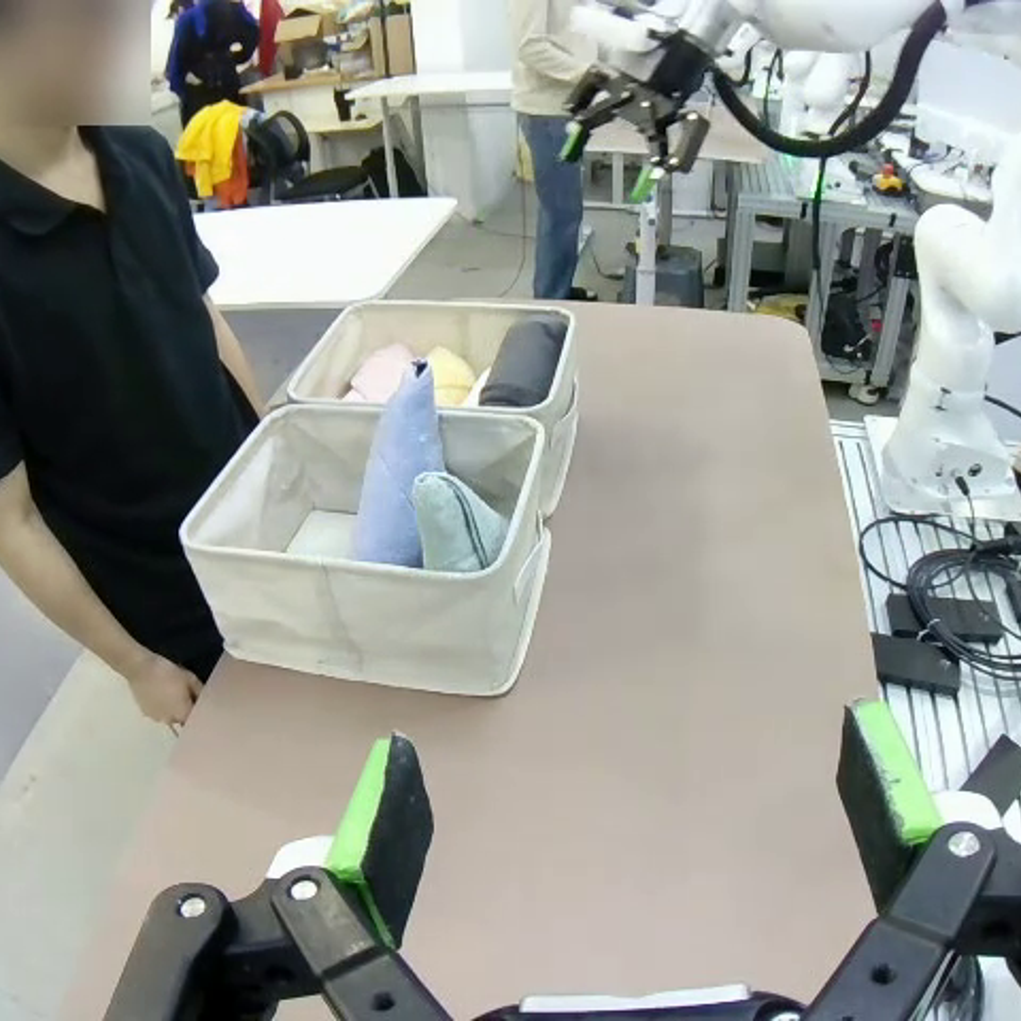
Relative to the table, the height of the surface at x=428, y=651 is 0.054 m.
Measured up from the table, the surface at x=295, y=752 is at 0.000 m.
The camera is 0.536 m above the table.
